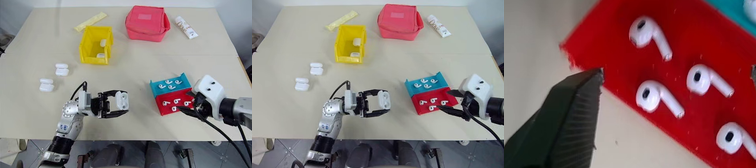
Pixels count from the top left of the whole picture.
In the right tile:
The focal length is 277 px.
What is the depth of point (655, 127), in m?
0.182
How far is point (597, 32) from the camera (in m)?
0.182
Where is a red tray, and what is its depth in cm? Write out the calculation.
Pixel: (614, 28)
Edges: (670, 135), (745, 32)
Span in pixels = sqrt((745 - 670)^2 + (135 - 32)^2) = 127 px
True span ≈ 8.0 cm
Distance from the camera = focal length * true span / span in pixels = 277 * 8.0 / 127 = 17.4 cm
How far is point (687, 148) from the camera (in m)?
0.176
